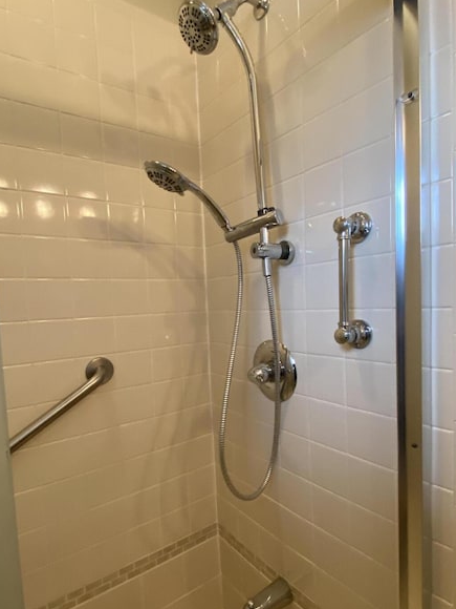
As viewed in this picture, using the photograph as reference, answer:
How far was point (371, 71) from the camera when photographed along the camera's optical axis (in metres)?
0.78

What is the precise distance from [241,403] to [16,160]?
3.10 ft

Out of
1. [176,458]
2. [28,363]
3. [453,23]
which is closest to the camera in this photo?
[453,23]

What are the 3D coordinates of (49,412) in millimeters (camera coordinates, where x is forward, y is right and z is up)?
(971, -487, -297)

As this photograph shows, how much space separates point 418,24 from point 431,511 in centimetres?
89

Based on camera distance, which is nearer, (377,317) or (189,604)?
(377,317)

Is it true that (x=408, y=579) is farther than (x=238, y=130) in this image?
No

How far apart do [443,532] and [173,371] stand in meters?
0.84

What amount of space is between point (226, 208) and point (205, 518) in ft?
3.60

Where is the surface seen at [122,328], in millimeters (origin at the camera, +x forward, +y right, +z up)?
(1119, -328, -78)

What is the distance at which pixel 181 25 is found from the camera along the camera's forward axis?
3.02ft

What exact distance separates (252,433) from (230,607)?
719 mm

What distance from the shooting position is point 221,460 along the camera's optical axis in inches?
41.2

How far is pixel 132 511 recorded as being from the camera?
3.67ft

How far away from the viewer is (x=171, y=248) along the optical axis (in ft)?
4.01

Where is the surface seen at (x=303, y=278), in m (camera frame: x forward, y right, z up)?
(0.94, 0.20, 0.06)

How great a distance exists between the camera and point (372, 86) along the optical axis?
2.56 feet

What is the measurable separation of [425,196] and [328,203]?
0.79 ft

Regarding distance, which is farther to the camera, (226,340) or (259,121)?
(226,340)

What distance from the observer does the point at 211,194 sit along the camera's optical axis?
125 centimetres

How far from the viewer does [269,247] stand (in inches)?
37.5

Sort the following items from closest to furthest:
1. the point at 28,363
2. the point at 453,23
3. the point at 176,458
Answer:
1. the point at 453,23
2. the point at 28,363
3. the point at 176,458

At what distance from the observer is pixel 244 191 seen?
3.66ft
